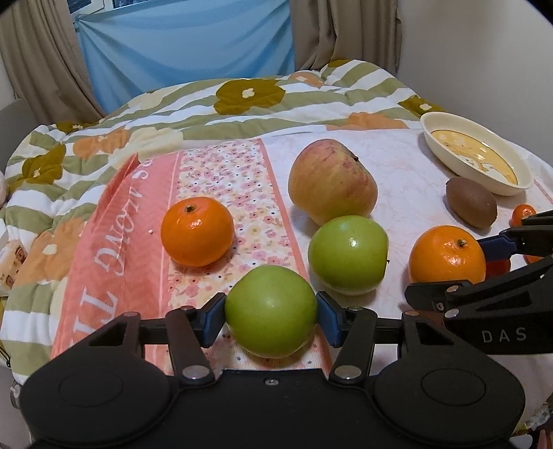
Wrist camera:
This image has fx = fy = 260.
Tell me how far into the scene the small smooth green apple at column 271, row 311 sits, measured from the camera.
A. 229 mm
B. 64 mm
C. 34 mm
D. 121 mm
D
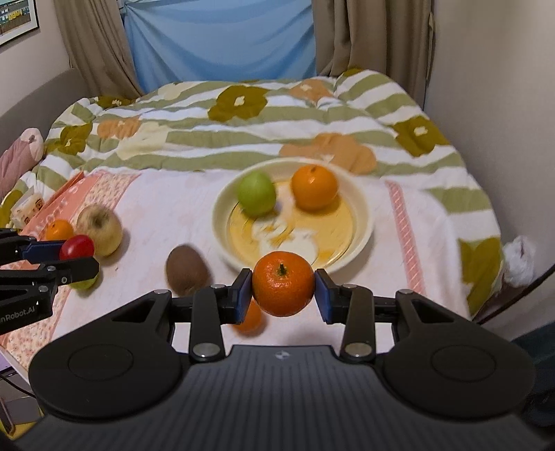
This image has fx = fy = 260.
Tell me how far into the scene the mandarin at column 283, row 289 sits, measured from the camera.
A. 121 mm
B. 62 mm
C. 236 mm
A
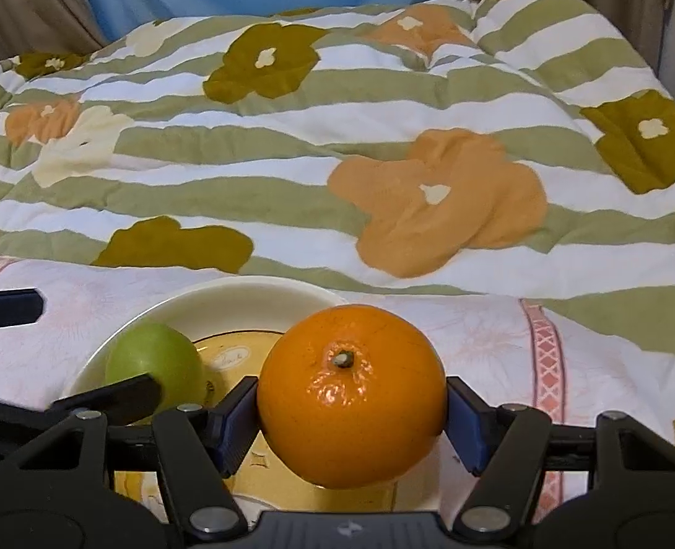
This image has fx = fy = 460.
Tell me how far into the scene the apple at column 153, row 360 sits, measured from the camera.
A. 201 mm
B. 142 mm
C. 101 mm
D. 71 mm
A
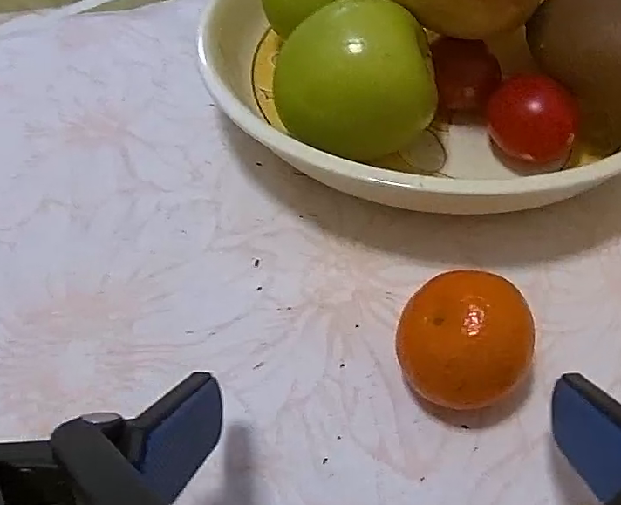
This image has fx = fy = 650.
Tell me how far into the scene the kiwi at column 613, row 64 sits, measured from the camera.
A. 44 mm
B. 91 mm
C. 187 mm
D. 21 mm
C
